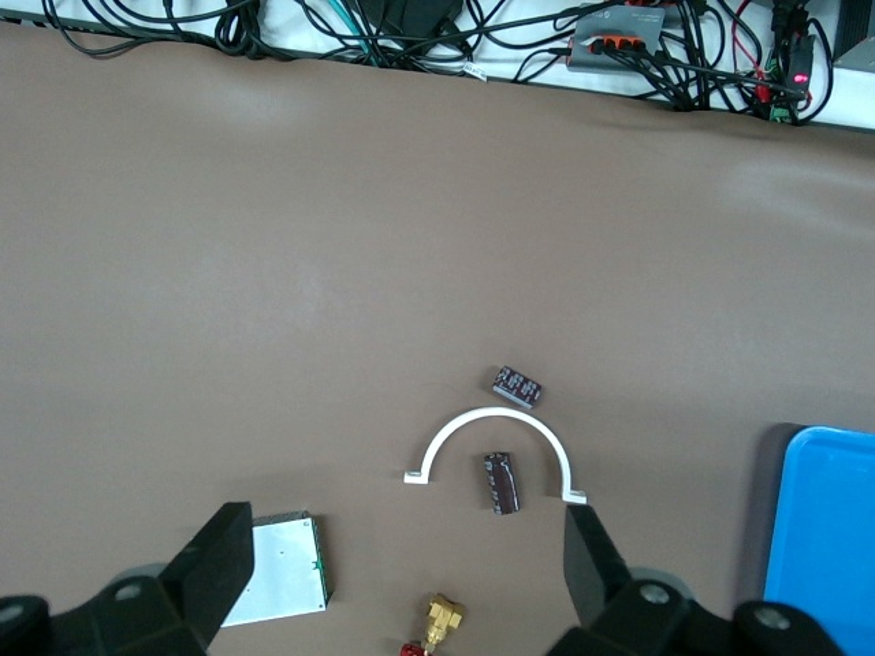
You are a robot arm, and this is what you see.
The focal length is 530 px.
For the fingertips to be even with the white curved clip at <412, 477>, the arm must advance 16.3 in.
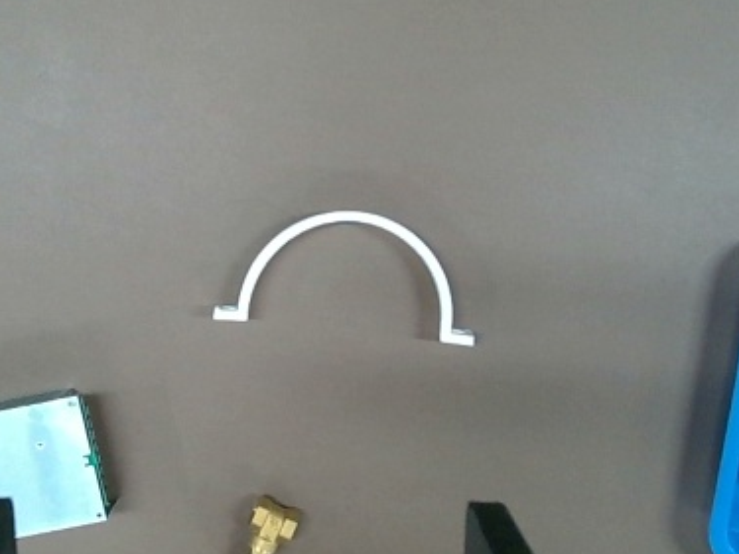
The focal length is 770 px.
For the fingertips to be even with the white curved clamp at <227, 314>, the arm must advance 16.2 in.
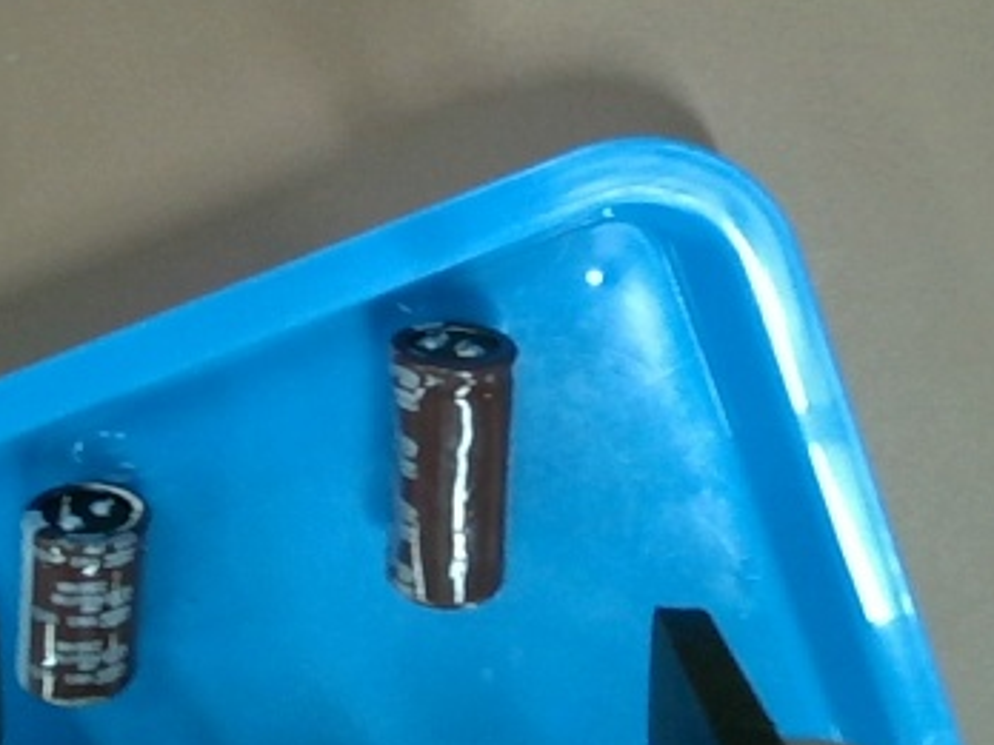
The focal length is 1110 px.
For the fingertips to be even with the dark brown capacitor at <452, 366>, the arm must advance 3.1 in.
